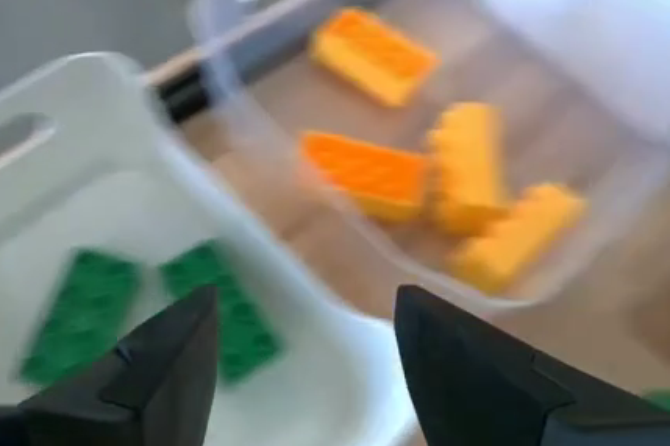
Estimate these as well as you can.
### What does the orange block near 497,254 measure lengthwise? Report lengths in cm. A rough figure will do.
7

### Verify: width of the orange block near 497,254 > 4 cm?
No

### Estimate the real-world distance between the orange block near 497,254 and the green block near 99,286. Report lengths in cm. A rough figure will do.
19

